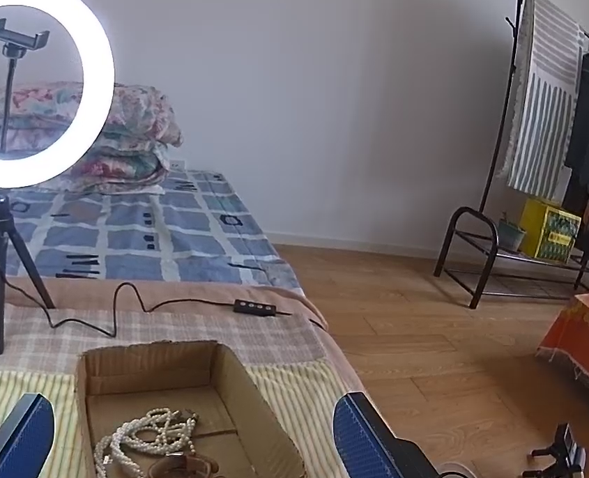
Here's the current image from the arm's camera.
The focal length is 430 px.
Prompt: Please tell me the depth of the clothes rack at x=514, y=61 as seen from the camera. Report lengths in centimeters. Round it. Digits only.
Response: 162

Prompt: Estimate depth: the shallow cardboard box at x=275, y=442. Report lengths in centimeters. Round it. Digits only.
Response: 37

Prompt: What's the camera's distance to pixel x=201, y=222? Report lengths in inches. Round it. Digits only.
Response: 44

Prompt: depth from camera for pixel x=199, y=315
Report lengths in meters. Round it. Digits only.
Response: 0.63

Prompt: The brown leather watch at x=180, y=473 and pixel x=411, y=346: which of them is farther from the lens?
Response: pixel x=411, y=346

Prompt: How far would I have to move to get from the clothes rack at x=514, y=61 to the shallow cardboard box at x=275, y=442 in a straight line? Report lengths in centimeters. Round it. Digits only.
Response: 190

